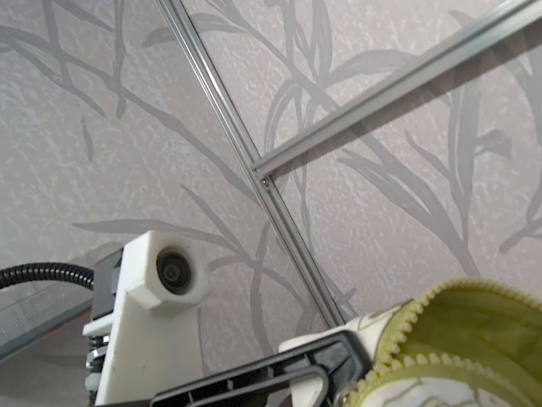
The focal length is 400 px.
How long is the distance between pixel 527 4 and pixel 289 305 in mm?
682

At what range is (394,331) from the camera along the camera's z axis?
0.380 ft

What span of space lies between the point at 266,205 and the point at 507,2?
24.04 inches

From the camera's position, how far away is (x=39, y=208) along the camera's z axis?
2.369ft

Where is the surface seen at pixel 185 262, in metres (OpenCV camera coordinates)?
(-0.039, 0.027, 0.204)

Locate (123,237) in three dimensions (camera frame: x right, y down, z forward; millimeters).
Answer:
(-247, 59, 767)

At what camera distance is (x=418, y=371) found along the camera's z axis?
0.09m

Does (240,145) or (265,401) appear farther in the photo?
(240,145)

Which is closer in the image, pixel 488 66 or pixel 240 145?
pixel 488 66

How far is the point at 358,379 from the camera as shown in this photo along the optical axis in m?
0.12

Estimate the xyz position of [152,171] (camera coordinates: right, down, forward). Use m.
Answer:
(-0.208, -0.053, 0.813)

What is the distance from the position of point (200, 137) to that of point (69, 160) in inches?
9.05

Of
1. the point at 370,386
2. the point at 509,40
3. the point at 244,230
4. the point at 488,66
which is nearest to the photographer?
the point at 370,386

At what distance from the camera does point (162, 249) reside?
196 mm

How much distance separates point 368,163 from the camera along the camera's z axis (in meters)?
0.66

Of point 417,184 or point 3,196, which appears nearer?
point 417,184

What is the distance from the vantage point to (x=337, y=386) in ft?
0.40

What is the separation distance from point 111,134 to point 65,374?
0.38m

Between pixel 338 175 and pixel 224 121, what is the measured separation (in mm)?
293

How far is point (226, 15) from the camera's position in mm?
782

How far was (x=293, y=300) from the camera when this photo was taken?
0.89 meters

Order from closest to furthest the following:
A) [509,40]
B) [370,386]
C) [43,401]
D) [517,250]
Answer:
[370,386] < [509,40] < [517,250] < [43,401]

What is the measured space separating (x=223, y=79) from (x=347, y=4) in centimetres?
36.1
